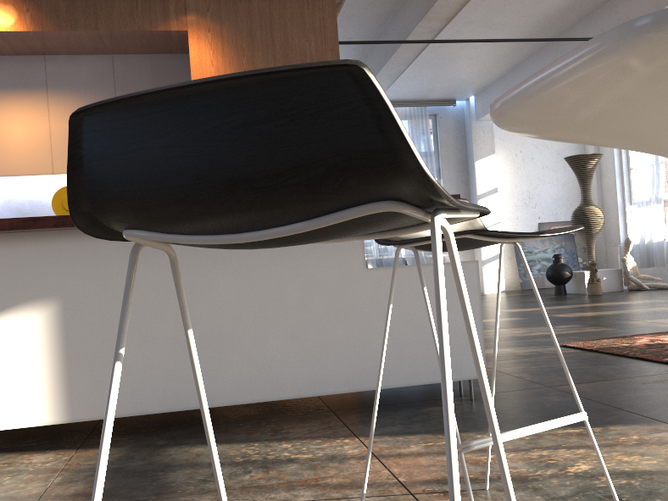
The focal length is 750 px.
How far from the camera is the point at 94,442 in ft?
10.6

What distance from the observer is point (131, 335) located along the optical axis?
10.5 ft

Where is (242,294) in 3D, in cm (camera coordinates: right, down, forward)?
(-40, 19, 330)

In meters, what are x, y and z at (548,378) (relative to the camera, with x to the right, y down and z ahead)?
(1.15, 0.69, 3.96)

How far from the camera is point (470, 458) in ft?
8.10

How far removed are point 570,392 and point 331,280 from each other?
4.17 feet

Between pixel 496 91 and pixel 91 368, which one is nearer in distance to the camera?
pixel 91 368

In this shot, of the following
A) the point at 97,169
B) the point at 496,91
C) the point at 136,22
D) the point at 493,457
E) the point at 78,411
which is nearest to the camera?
the point at 97,169

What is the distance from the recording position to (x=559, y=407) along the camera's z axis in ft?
10.4

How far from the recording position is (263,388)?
3295 mm

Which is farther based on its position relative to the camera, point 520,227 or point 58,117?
point 520,227

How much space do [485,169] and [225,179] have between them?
48.9ft

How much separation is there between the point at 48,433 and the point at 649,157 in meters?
12.8

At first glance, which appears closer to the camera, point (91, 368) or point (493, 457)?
point (493, 457)

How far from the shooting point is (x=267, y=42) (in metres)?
5.49

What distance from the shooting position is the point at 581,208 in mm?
12593

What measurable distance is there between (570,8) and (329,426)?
8580mm

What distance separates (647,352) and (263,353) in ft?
8.49

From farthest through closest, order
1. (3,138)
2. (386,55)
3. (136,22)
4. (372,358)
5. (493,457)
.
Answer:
(386,55)
(3,138)
(136,22)
(372,358)
(493,457)

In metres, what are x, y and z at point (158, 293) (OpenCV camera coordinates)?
(-0.75, 0.19, 3.24)

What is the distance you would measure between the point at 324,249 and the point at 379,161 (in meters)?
2.72

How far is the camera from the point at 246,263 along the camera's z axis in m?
3.31

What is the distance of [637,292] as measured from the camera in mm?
11519
